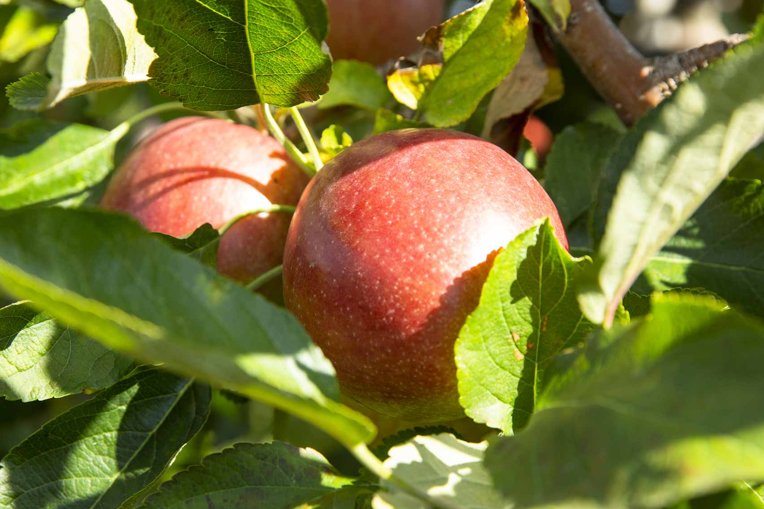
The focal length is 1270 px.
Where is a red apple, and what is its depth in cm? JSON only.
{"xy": [404, 259], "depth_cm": 32.6}
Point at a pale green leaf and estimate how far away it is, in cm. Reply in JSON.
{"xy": [147, 305], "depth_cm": 26.7}
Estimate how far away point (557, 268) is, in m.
0.32
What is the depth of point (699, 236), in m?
0.39
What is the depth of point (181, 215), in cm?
39.7
